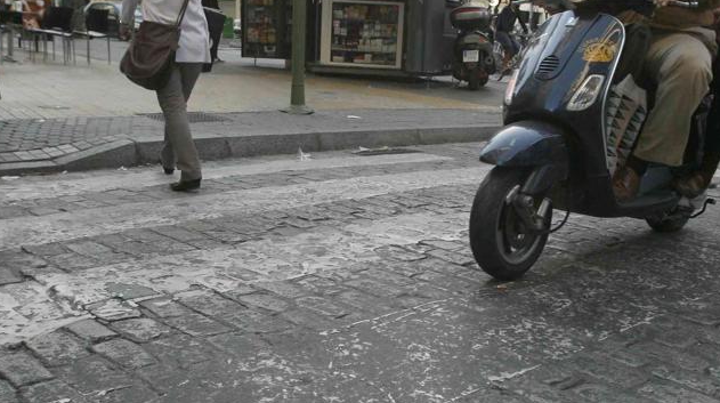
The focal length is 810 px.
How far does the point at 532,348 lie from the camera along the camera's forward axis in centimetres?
304

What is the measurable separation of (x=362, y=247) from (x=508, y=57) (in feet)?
44.0

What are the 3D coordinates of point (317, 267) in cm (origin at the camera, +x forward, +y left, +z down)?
(395, 20, 32)

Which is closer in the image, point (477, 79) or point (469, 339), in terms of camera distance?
point (469, 339)

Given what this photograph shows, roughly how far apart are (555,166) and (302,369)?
5.05 ft

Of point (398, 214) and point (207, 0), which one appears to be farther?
point (207, 0)

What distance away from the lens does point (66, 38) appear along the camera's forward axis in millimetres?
14557

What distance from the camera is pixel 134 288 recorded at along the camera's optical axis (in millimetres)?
3597

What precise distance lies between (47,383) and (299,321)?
3.13 feet

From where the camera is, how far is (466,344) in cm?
305

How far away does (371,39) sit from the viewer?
570 inches

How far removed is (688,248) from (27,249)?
3595 millimetres

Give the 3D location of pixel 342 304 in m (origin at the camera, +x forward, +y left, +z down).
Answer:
(3.45, 0.07, 0.43)

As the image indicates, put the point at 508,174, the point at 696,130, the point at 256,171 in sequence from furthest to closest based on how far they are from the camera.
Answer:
the point at 256,171
the point at 696,130
the point at 508,174

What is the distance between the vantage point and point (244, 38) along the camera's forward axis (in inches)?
611

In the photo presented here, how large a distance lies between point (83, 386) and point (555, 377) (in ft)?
5.12

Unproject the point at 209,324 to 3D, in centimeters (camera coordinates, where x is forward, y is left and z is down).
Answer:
(319, 58, 48)

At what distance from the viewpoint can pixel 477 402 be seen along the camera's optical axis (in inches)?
102

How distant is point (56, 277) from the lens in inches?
146

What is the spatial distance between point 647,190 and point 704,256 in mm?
566

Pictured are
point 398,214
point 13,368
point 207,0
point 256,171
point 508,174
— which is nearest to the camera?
point 13,368

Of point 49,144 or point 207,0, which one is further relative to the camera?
point 207,0

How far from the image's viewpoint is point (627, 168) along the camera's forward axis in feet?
13.4
